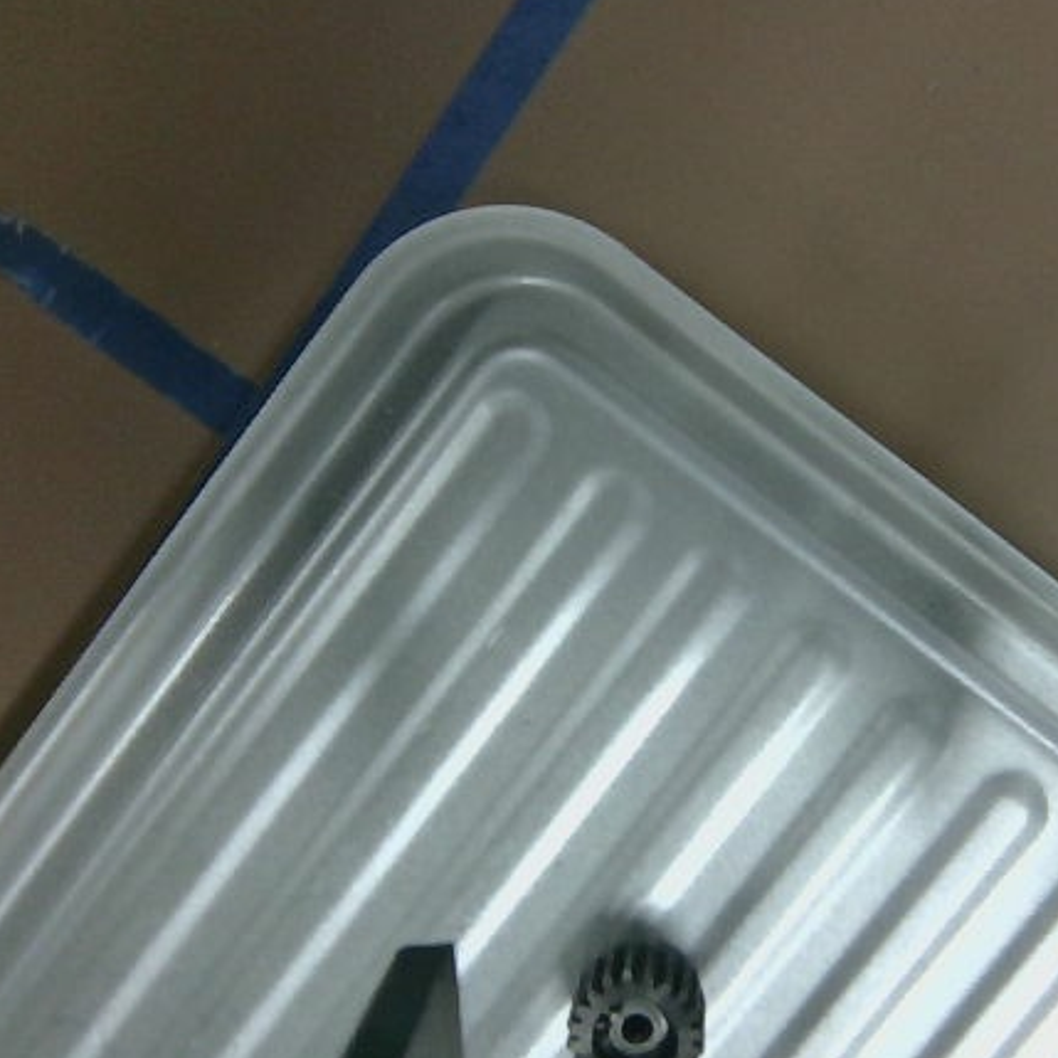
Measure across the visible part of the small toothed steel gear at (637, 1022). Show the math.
True size ≈ 2.0 cm
Endpoints: (570, 1022), (704, 1022)
Size in the image = 704 - 570 = 134 px
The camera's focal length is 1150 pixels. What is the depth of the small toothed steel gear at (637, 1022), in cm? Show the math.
Depth = focal length · true size / size in the image = 1150 · 2.0 / 134 = 17.2 cm
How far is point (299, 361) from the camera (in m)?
0.168
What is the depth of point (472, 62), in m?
0.178
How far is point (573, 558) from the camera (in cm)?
18.1
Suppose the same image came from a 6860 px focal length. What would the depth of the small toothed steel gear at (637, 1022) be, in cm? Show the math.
Depth = focal length · true size / size in the image = 6860 · 2.0 / 134 = 102.4 cm
